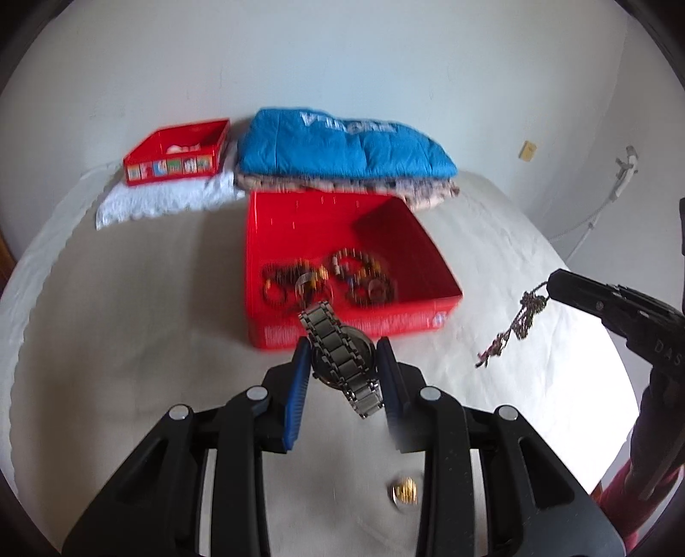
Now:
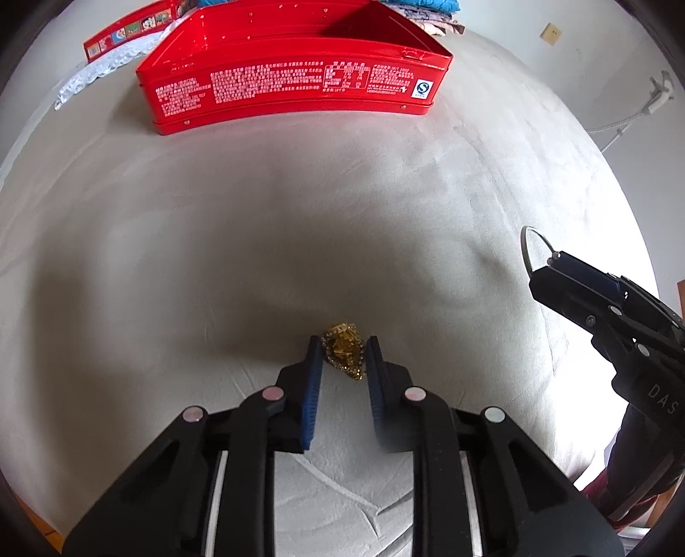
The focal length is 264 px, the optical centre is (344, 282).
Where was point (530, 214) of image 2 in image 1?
[504, 387]
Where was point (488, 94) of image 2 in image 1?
[479, 276]
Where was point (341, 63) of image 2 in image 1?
[393, 316]
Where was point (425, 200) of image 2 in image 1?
hidden
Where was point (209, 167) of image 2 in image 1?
[312, 393]
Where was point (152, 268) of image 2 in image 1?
[289, 461]
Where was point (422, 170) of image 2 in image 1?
[438, 383]
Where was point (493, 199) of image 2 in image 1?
[480, 388]
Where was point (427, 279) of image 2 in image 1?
hidden
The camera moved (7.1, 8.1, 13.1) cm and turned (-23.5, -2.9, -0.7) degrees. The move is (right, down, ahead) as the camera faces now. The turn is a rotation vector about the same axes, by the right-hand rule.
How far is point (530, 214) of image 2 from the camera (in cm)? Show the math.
In image 1: (504, 387)
Lens distortion: too large to triangulate
Depth by eye ≈ 18.4 cm
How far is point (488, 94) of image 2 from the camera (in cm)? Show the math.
In image 1: (479, 276)
Lens distortion: too large to triangulate
Depth by eye ≈ 25.5 cm
